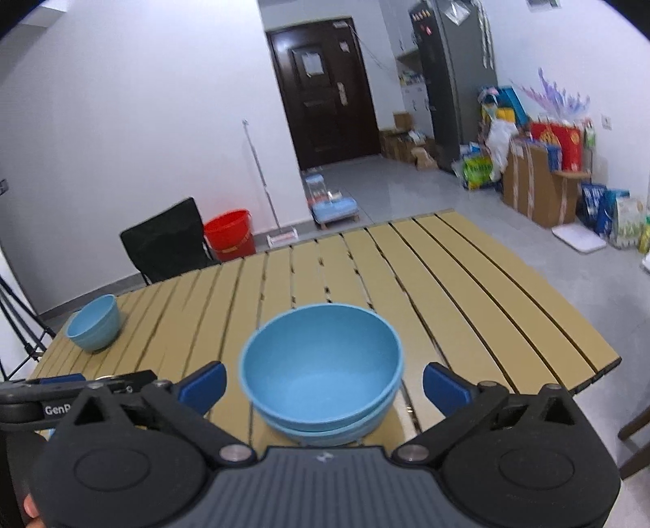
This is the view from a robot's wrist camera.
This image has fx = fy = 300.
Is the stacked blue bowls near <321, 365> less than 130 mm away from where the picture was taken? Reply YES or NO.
NO.
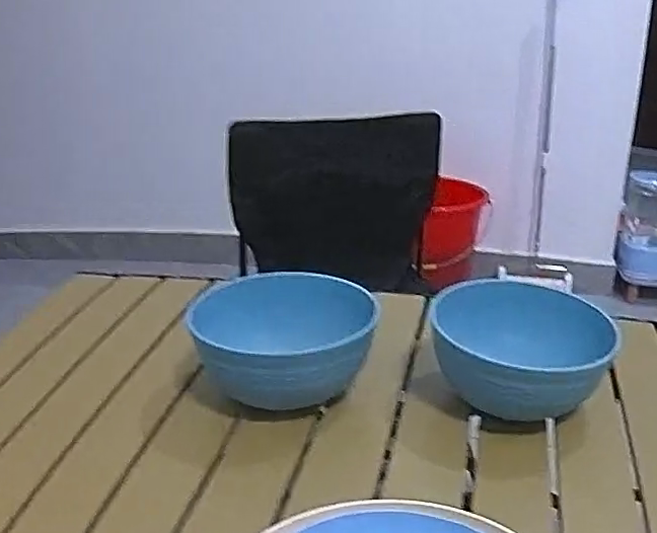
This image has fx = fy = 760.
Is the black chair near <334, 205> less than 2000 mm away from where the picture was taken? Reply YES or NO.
YES.
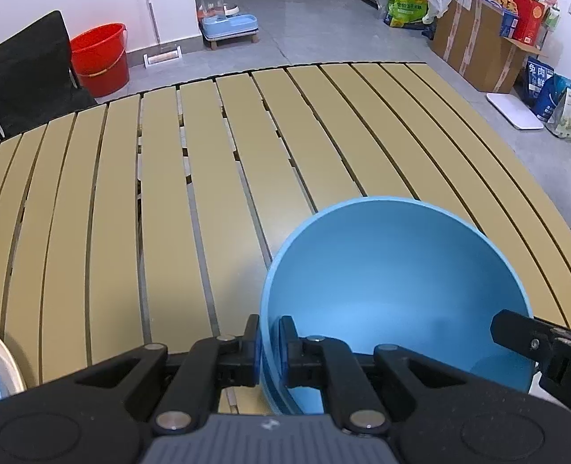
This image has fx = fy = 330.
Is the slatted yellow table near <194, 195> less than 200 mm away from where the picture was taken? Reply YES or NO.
NO.
